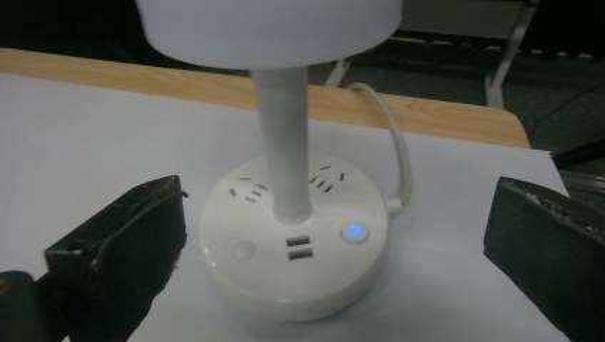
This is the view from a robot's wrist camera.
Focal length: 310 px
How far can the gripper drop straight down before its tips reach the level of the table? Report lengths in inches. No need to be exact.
4

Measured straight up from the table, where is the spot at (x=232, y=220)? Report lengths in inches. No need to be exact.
1

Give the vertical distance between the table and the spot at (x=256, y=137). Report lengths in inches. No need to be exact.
0

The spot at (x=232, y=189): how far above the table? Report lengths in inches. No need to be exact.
1

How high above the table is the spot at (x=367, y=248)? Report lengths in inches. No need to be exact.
1

